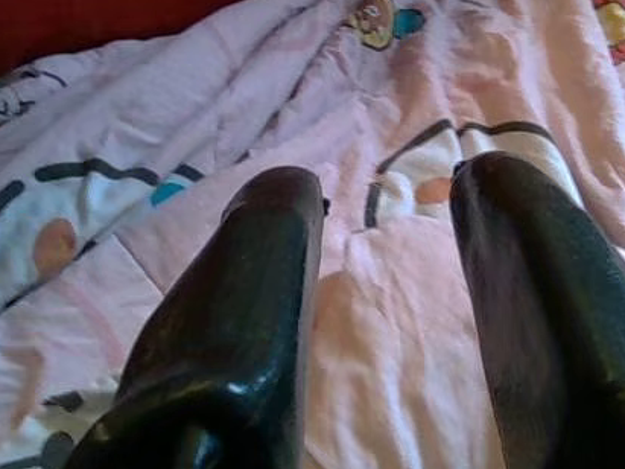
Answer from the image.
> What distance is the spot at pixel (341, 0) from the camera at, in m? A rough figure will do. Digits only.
0.59
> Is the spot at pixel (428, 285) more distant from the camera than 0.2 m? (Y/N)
Y.
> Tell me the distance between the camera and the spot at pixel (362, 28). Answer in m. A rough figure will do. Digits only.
0.57
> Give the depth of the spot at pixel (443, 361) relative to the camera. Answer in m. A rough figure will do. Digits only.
0.30
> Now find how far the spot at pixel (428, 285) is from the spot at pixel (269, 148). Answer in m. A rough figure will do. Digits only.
0.20
